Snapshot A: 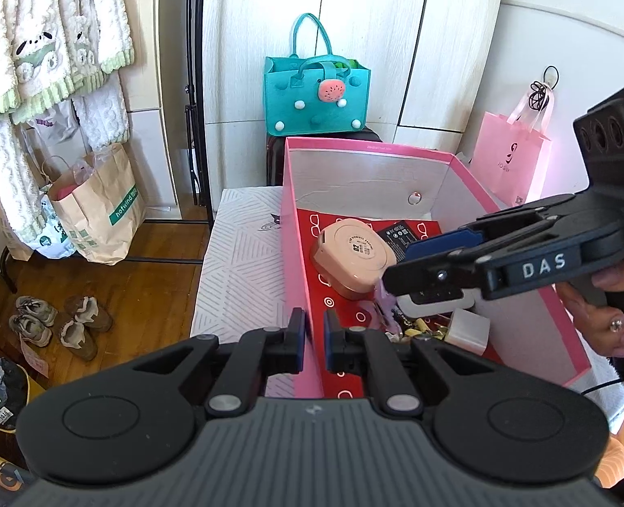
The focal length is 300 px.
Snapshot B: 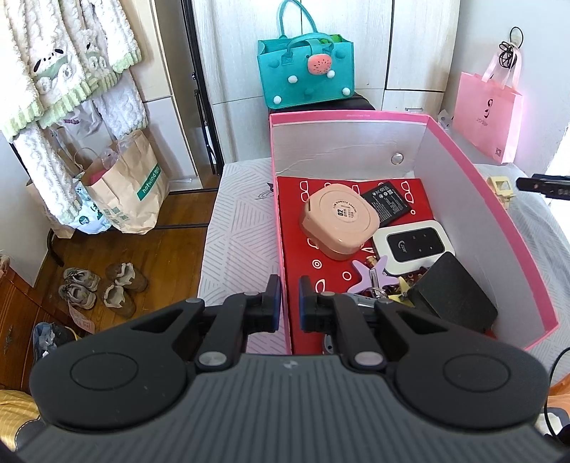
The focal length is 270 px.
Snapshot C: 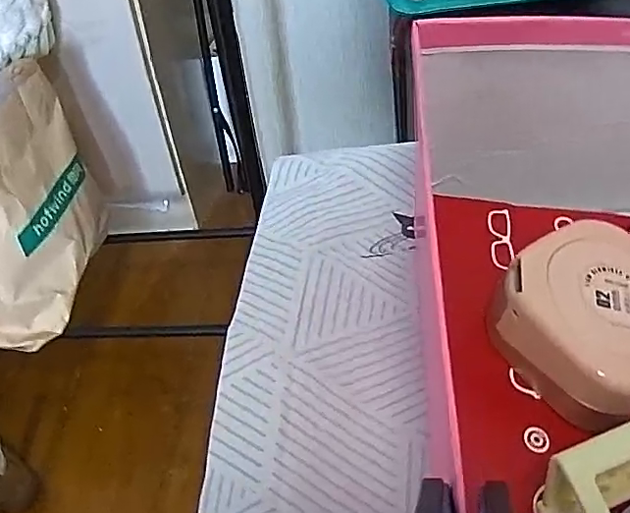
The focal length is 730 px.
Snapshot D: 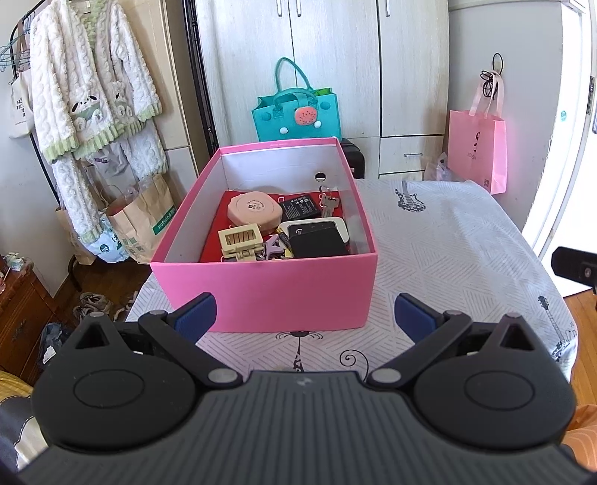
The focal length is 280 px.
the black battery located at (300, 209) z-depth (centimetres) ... 43.9
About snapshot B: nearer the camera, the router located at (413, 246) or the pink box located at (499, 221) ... pink box
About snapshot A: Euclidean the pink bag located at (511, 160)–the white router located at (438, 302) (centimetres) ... 85.8
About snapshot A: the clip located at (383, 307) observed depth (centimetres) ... 27.1
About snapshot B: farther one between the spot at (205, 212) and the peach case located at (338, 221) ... spot at (205, 212)
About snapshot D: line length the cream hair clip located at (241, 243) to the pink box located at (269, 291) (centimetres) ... 11.0
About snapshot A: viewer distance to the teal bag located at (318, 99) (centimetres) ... 75.2
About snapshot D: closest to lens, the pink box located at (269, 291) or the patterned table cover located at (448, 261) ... pink box
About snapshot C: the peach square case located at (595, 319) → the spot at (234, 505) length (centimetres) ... 14.4
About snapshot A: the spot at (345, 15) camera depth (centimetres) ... 72.6
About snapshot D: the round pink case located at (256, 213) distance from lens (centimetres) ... 39.3
